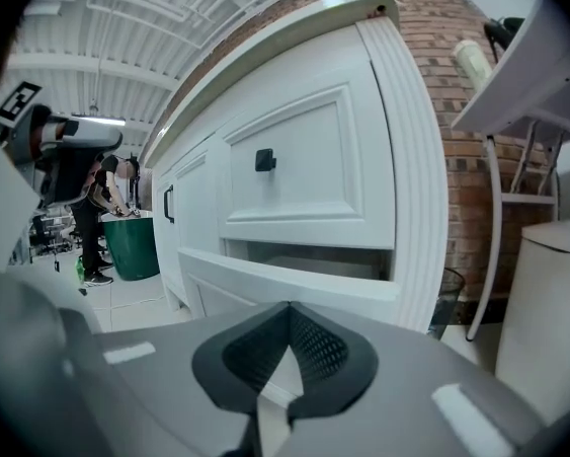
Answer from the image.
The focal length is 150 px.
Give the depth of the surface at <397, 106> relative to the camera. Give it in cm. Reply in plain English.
The depth at the surface at <397, 106> is 11.4 cm.
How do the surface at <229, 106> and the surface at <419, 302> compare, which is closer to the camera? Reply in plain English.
In the comparison between the surface at <229, 106> and the surface at <419, 302>, the closer to the camera is the surface at <419, 302>.
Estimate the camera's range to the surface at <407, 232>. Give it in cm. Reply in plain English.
The depth at the surface at <407, 232> is 12.8 cm.
